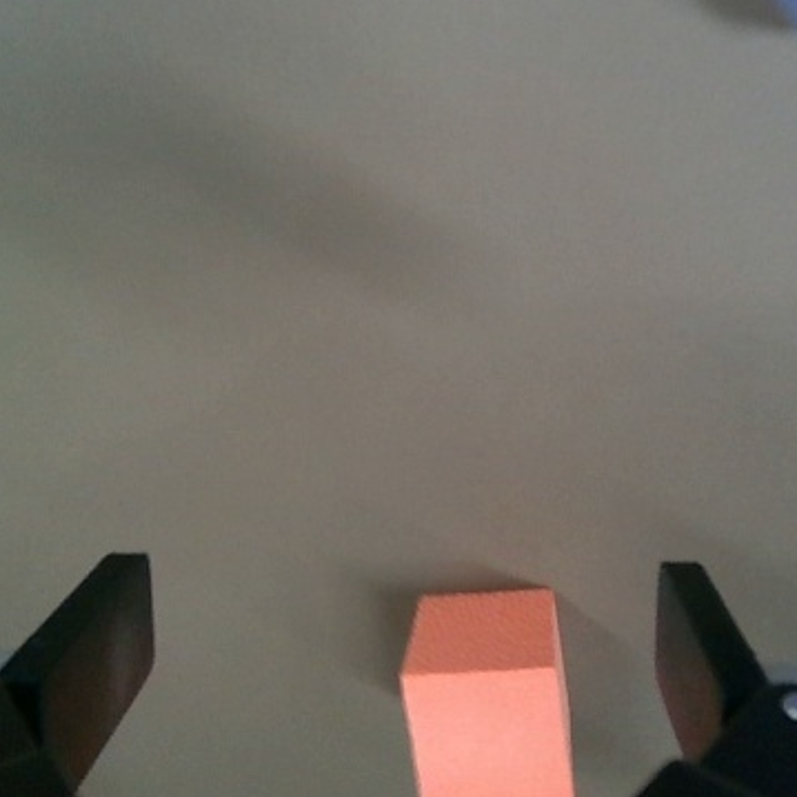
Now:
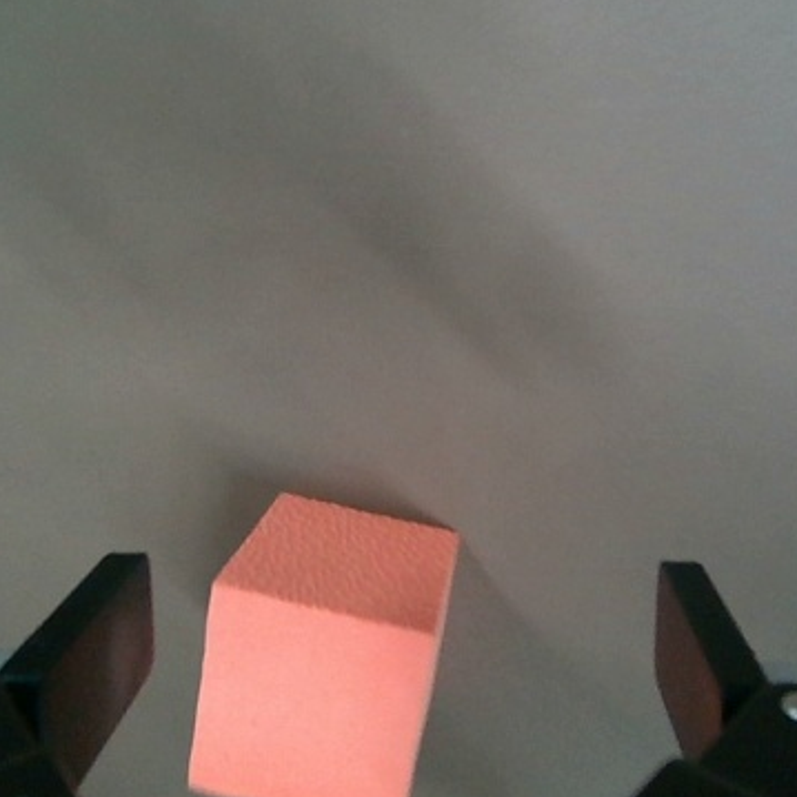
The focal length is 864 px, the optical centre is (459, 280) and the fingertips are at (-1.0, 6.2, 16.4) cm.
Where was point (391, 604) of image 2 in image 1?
[520, 655]
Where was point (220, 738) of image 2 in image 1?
[438, 780]
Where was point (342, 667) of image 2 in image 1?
[502, 706]
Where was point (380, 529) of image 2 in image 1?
[497, 602]
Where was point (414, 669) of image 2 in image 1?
[547, 693]
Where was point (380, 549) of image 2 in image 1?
[501, 617]
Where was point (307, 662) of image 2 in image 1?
[478, 710]
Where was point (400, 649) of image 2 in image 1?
[536, 686]
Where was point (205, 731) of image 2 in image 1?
[426, 779]
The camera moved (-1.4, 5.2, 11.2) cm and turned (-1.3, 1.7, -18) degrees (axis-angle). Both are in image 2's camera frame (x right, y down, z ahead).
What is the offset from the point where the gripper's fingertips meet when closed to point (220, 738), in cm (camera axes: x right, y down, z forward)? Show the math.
In image 1: (438, 780)
Lens distortion: small
With the camera's turn undone = (438, 780) rotated by (1.3, -1.7, 18) degrees = (264, 722)
Shift in x = 264 - 220 = 44 px
Pixels from centre = 264 - 459 = -195 px
Depth = (focal length × move right - pixels from centre × move ahead) / shift = (864 × (-1.4) - (-195) × 11.2) / 44 = (-1209.6 - (-2184)) / 44 = 974.4 / 44 = 22.1 cm
Right of the camera ≈ -6.2 cm
Down from the camera ≈ 11.9 cm
Offset = (right, down, depth) - fingertips = (-6.2, 11.9, 22.1) - (-1.0, 6.2, 16.4) = (-5.2, 5.7, 5.7) cm
Would closing now pinch that exact spot? no
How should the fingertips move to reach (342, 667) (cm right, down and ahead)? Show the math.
In image 1: (502, 706)
Lens distortion: small
With the camera's turn undone = (502, 706) rotated by (1.3, -1.7, 18) degrees = (347, 671)
Shift in x = 347 - 342 = 5 px, too small to triangulate
Estimated depth ≈ 21.4 cm
Right of the camera = (x - centre x) × depth / focal length = (342 - 459) × 21.4 / 864 = -2.9 cm
Down from the camera = (y - centre y) × depth / focal length = (667 - 280) × 21.4 / 864 = 9.6 cm
Offset = (right, down, depth) - fingertips = (-2.9, 9.6, 21.4) - (-1.0, 6.2, 16.4) = (-1.9, 3.4, 5.0) cm
Would closing now pinch that exact spot? no
